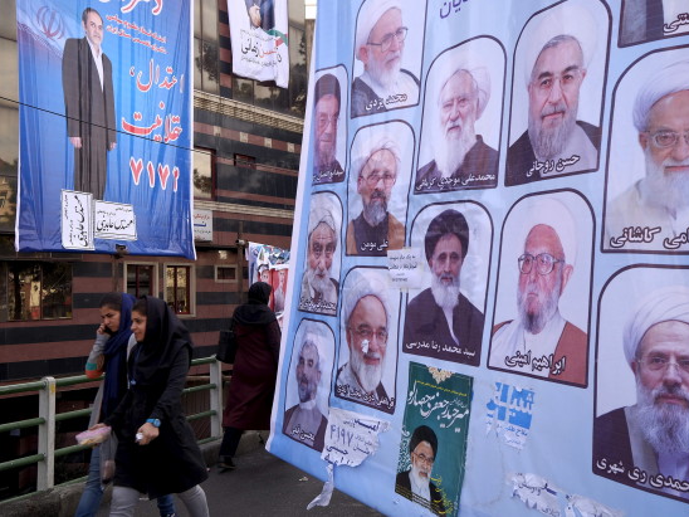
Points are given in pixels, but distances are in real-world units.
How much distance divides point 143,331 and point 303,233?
1.06 m

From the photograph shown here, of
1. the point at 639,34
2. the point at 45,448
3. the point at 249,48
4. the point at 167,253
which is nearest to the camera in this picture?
the point at 639,34

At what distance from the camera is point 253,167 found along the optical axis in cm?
1849

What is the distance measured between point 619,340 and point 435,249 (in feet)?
2.91

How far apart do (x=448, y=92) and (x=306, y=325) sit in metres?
1.47

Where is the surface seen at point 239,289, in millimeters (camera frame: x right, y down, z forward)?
(-3056, 916, 17684)

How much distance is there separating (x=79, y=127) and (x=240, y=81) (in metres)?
8.06

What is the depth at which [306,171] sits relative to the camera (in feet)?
11.3

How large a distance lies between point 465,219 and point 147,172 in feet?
34.4

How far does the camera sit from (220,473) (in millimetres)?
5391

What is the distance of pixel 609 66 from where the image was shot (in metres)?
1.95

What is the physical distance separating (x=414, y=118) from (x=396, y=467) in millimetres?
1551

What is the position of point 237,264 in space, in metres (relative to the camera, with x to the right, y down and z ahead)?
(-3.18, 0.19, 18.00)

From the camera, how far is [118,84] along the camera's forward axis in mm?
11400

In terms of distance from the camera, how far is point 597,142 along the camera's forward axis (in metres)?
1.98

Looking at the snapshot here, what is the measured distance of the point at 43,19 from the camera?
10259 millimetres

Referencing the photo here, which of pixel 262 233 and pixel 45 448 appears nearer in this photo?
pixel 45 448

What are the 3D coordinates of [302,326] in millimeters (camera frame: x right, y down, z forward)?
(-233, 377, 3359)

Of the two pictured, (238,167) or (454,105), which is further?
(238,167)

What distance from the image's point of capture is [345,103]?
3.20 m

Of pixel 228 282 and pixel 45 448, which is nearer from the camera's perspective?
pixel 45 448

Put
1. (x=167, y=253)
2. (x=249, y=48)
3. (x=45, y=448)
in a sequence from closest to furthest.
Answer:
(x=45, y=448) < (x=167, y=253) < (x=249, y=48)

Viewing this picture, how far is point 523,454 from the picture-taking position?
2.09 meters
